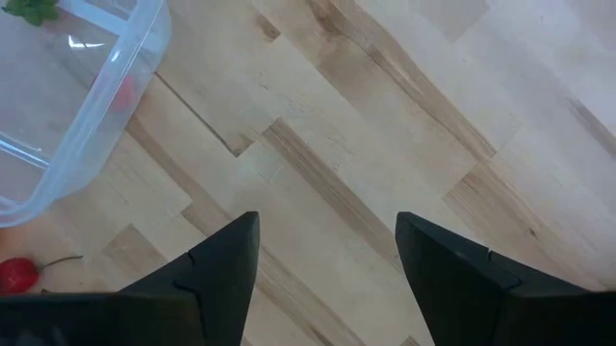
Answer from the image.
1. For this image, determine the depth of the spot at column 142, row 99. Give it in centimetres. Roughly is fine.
Approx. 23 cm
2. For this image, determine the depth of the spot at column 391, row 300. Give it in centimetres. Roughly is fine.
Approx. 23 cm
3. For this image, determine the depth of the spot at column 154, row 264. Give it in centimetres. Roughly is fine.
Approx. 23 cm
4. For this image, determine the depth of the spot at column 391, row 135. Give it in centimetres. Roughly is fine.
Approx. 24 cm
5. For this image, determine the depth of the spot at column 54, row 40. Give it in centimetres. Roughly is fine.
Approx. 22 cm
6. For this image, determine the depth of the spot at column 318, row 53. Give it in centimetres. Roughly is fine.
Approx. 23 cm
